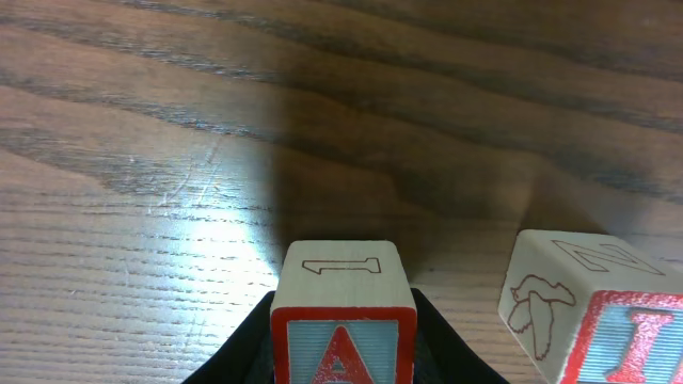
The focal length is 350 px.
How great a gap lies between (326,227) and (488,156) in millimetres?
50

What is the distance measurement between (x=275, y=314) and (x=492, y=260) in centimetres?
6.8

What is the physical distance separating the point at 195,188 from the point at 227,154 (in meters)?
0.01

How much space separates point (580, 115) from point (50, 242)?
0.504 ft

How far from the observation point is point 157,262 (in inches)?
4.04

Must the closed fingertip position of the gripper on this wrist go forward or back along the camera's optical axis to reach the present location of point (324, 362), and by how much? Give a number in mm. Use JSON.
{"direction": "back", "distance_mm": 19}

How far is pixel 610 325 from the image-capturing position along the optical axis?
76 millimetres

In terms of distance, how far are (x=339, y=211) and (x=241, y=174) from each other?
0.096 feet

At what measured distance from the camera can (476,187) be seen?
0.10m

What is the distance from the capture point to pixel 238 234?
0.10m

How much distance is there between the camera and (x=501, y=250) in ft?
0.34

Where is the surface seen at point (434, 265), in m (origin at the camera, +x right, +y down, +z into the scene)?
(0.029, 0.023, 0.105)

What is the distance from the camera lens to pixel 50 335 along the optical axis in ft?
0.36

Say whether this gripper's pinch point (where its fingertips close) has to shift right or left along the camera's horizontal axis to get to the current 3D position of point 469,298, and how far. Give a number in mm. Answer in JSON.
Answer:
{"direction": "right", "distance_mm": 42}

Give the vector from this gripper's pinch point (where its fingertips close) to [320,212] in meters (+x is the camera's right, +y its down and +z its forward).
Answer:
(-0.005, -0.028, 0.004)

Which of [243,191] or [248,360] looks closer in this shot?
[248,360]

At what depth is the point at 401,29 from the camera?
3.35 inches

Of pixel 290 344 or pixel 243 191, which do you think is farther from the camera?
pixel 243 191

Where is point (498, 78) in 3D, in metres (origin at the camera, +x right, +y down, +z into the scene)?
(0.042, -0.029, 0.089)

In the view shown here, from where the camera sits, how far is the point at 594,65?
0.09 m

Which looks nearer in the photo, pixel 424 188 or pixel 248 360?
pixel 248 360

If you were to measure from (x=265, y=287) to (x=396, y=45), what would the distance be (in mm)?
78

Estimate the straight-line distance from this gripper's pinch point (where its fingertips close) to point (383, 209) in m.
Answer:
0.03

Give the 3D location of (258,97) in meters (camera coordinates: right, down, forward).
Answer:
(-0.020, -0.024, 0.089)

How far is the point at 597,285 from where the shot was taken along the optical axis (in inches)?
2.91
